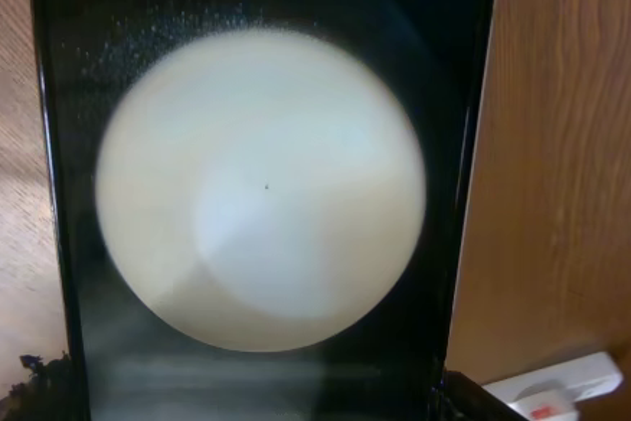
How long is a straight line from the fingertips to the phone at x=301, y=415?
9 millimeters

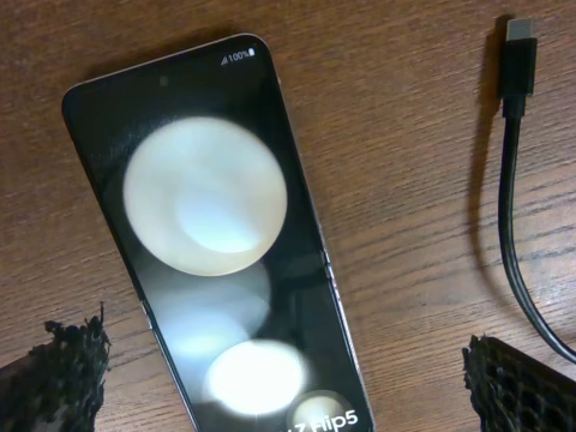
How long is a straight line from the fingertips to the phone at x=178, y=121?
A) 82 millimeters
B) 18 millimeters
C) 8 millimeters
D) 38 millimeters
A) 82 millimeters

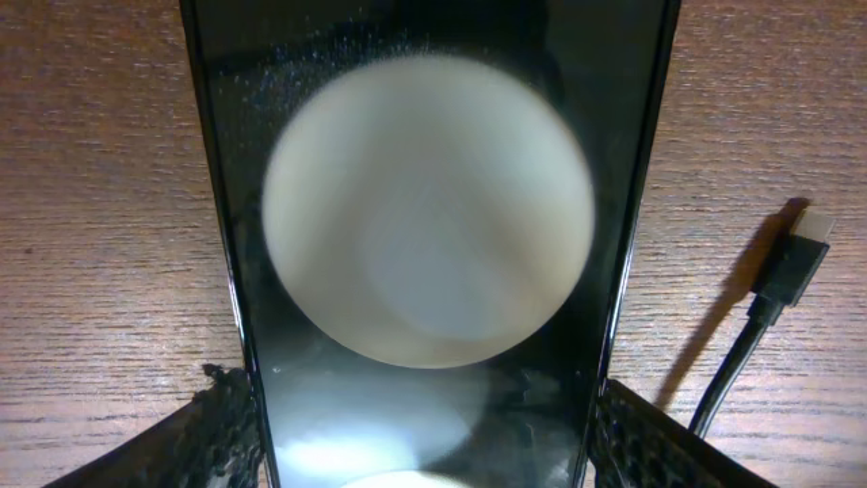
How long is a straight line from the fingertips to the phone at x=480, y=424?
12 millimeters

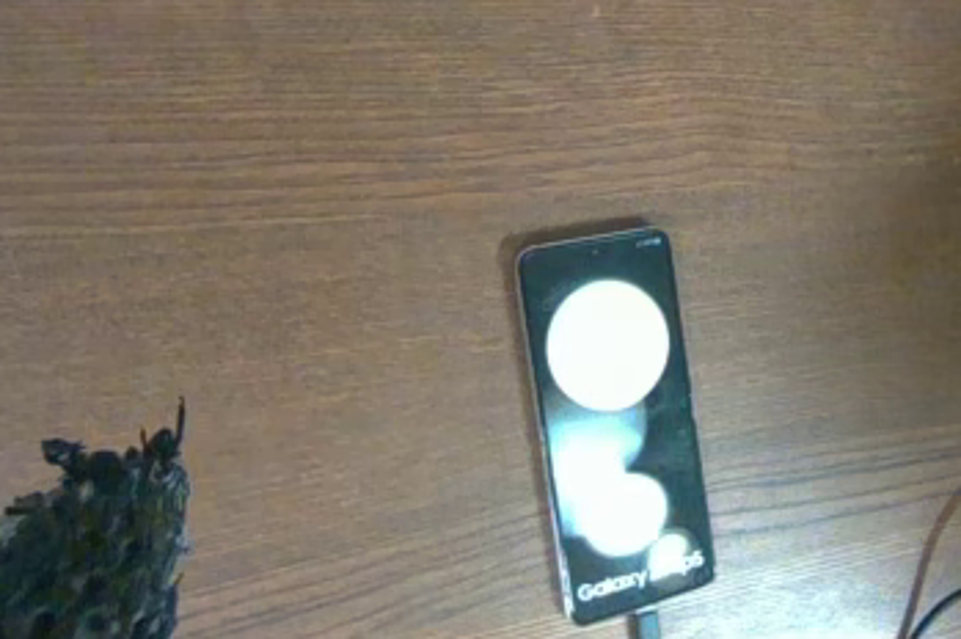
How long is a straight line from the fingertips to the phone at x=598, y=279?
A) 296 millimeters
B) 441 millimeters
A) 296 millimeters

